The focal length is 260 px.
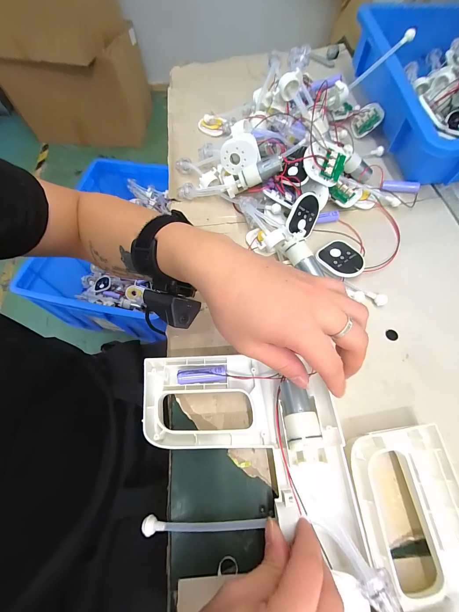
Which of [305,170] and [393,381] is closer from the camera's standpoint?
[393,381]

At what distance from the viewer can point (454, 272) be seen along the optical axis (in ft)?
1.109

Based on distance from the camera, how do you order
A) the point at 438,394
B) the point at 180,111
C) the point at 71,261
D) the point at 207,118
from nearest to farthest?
the point at 438,394, the point at 207,118, the point at 180,111, the point at 71,261

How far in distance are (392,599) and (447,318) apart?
0.894ft

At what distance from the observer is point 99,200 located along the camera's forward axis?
293 mm

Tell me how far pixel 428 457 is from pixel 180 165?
0.499 metres

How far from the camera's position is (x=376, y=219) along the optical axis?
385 mm

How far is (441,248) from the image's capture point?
1.165 ft

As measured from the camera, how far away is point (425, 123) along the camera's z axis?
1.232 ft

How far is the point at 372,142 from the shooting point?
1.534ft

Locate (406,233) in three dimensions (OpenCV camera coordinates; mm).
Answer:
(250, -103, 370)

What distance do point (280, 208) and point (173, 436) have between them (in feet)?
1.016

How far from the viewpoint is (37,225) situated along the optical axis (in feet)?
0.786

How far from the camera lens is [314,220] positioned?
367 millimetres

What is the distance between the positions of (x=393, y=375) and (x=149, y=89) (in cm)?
256.1

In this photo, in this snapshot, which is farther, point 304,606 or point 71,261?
point 71,261

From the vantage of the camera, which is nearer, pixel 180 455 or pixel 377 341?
pixel 180 455

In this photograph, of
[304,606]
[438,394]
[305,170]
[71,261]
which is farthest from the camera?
[71,261]

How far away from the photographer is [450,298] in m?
0.323

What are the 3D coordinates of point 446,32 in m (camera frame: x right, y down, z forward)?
(0.414, -0.523, 0.501)

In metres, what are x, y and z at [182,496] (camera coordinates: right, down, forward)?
(-0.044, 0.177, 0.245)

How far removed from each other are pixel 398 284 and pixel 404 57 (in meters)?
0.531

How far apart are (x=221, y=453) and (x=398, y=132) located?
505 mm
